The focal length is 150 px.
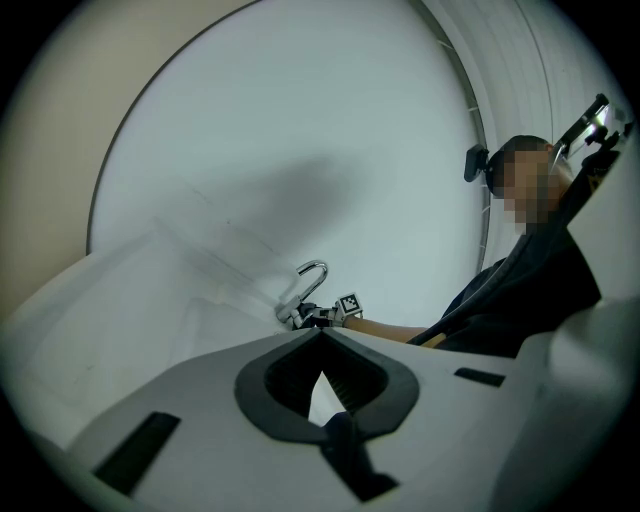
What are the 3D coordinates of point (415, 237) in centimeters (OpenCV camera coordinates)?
(53.0, -9.9, 75.5)

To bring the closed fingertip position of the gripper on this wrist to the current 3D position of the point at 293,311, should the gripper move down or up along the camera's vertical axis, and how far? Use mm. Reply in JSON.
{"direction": "down", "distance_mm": 144}

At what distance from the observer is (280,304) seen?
55.9 centimetres

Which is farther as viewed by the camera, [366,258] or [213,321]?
[366,258]

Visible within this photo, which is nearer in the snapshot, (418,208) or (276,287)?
(276,287)

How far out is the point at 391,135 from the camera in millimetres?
478

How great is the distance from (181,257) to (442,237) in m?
1.39

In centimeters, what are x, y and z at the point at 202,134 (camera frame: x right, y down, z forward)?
(-31.3, -32.3, 27.5)

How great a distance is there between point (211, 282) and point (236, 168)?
1.094 ft

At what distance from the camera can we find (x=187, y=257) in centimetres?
34.9

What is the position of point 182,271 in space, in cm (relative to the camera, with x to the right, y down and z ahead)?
(-36.5, 4.3, 31.9)

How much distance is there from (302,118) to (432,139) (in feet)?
2.31

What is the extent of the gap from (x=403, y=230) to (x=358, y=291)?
0.38 m

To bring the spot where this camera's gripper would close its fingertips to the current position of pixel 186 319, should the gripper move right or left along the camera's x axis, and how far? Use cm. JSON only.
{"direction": "left", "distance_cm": 33.4}

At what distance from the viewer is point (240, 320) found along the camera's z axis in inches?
15.57

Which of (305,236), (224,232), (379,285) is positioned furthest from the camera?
(379,285)

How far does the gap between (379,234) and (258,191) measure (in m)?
0.51

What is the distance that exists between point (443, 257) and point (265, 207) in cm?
131.9

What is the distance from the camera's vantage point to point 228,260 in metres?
0.43

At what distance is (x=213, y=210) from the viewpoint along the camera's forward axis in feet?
1.21

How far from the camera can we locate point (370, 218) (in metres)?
0.59

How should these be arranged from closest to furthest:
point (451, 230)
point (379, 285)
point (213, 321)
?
1. point (213, 321)
2. point (379, 285)
3. point (451, 230)

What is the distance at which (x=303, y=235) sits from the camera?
1.657ft

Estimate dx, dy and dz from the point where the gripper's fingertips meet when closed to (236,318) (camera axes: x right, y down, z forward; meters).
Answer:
(-0.249, 0.130, 0.277)

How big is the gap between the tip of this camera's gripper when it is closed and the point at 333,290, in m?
0.56

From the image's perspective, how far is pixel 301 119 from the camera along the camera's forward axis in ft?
1.17

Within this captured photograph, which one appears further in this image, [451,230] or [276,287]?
[451,230]
